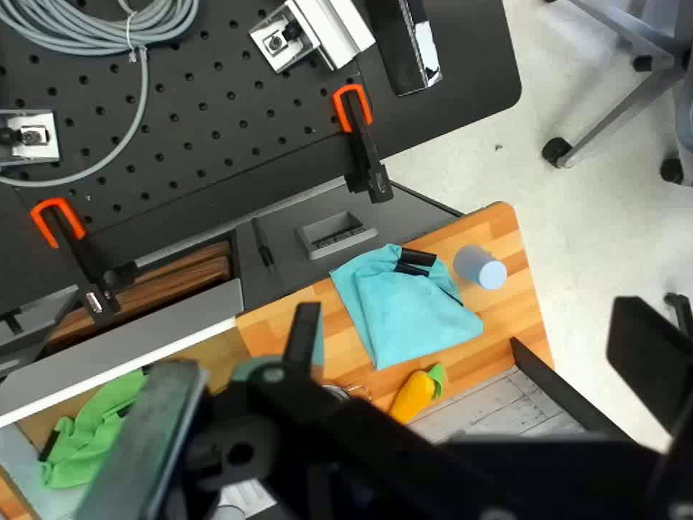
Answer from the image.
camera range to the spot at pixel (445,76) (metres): 0.607
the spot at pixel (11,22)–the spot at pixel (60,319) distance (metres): 0.605
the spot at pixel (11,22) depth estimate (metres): 0.502
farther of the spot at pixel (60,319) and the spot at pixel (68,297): spot at pixel (68,297)
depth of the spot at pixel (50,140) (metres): 0.540
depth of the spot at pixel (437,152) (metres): 1.424
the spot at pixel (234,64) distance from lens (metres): 0.558
